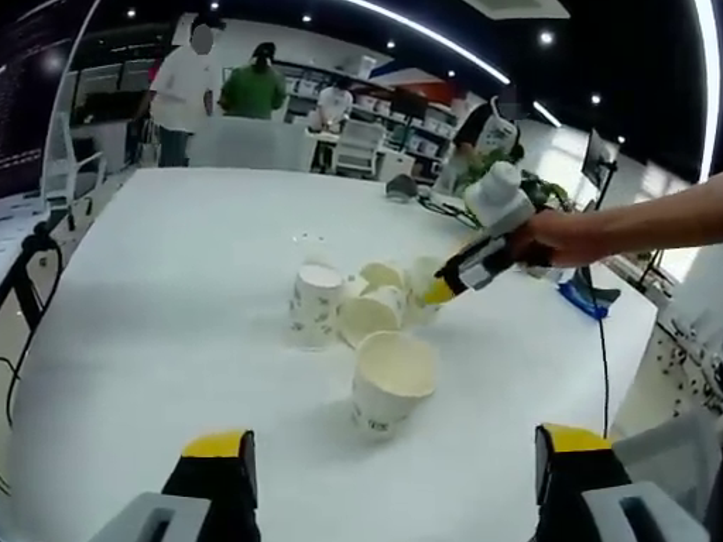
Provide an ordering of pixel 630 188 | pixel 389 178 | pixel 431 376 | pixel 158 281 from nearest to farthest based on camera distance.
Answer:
pixel 431 376
pixel 158 281
pixel 389 178
pixel 630 188

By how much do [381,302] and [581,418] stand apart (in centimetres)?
35.9

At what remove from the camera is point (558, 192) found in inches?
28.08

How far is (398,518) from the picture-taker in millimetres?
188

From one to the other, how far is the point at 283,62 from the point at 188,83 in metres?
2.211

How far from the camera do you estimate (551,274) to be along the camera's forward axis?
808mm

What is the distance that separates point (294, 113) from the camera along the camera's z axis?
3844 mm

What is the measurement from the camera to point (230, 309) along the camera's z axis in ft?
1.221

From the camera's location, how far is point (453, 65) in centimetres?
437.8

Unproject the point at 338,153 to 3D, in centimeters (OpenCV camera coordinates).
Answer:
(-24.2, -113.6, 272.2)

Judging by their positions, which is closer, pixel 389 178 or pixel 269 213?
pixel 269 213

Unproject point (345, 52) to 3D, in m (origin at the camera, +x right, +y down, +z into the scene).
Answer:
(-0.359, -3.442, 3.780)

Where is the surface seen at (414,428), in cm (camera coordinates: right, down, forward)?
(5.3, 16.5, 27.9)

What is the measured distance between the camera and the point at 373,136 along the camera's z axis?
2788mm

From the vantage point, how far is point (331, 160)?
9.032 ft

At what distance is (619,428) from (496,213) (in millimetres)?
2324

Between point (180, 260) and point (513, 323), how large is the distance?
24.25 inches

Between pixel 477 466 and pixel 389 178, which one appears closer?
pixel 477 466

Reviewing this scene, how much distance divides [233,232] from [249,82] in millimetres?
1794

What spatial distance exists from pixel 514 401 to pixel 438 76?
231.35 inches

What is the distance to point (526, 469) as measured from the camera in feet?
0.793

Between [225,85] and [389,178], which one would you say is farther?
[389,178]

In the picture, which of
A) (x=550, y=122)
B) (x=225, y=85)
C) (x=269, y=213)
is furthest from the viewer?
(x=550, y=122)
